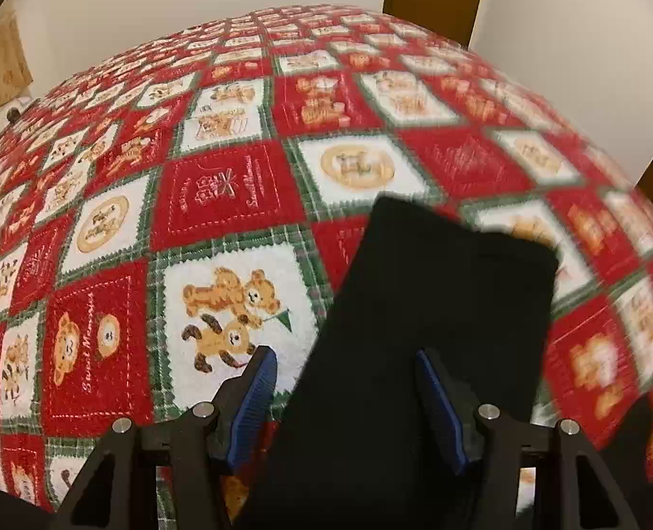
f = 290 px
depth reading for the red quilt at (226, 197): 7 inches
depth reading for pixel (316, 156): 8 inches
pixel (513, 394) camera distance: 4 inches
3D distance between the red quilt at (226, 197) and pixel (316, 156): 3 inches
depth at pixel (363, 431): 4 inches
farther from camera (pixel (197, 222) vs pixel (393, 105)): Pixel (393, 105)
